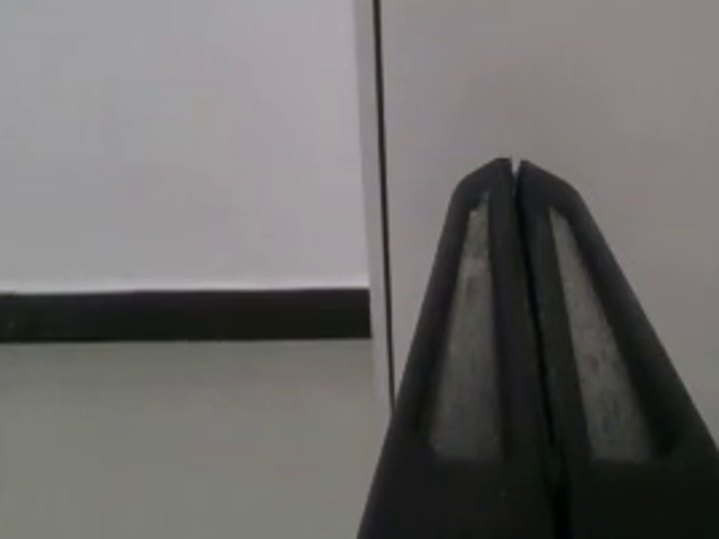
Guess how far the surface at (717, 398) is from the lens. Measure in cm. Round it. 59 cm
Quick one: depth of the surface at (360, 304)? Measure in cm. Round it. 88 cm
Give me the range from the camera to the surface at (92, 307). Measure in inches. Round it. 35 in
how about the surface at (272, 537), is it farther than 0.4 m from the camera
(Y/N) Y
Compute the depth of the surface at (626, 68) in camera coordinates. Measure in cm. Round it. 41 cm
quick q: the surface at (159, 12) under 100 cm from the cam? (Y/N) Y
